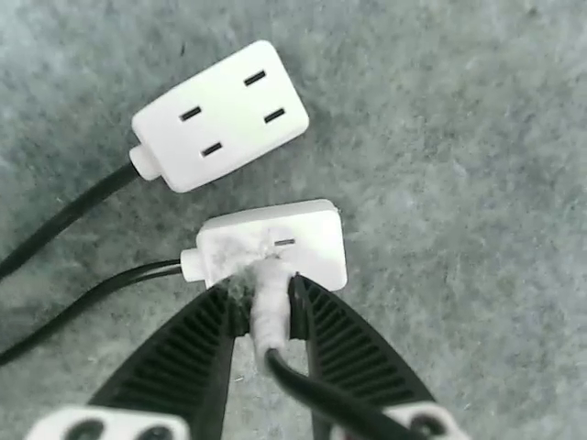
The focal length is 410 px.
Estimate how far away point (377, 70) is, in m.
0.14
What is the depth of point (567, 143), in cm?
14.9
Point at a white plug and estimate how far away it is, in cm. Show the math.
Location: (237, 110)
Opposite edges: (135, 165), (290, 81)
Apparent size = √((290 - 135)² + (165 - 81)²) = 176 px
True size ≈ 5.7 cm
Distance = focal length × true size / apparent size = 410 × 5.7 / 176 = 13.3 cm
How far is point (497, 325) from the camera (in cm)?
17.5
